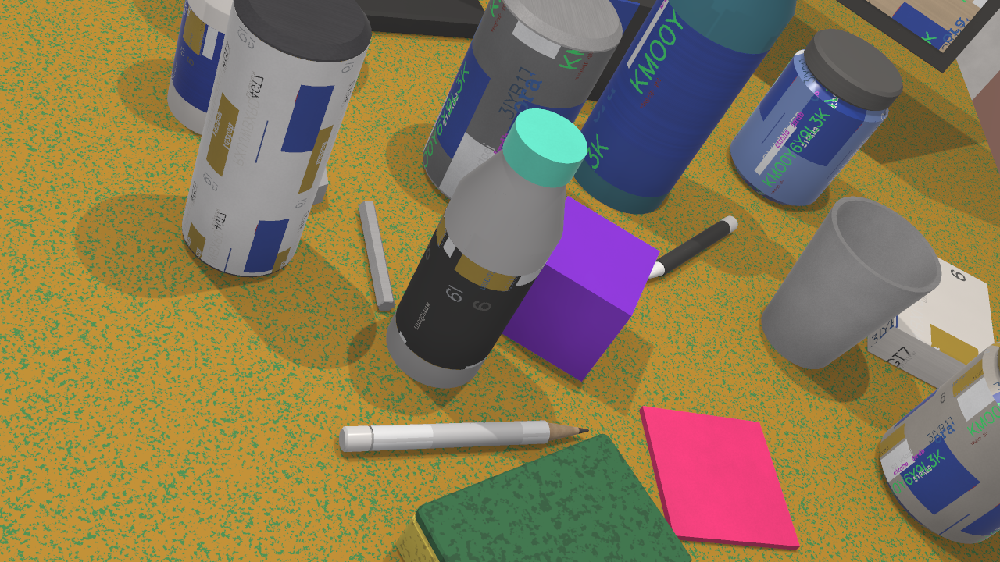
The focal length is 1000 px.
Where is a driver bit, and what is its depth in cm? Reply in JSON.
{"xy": [376, 256], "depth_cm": 48.4}
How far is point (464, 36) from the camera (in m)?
0.649
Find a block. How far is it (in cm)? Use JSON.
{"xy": [583, 292], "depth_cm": 45.9}
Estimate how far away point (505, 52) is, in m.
0.475
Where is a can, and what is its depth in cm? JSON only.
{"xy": [271, 129], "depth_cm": 38.7}
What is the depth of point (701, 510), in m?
0.463
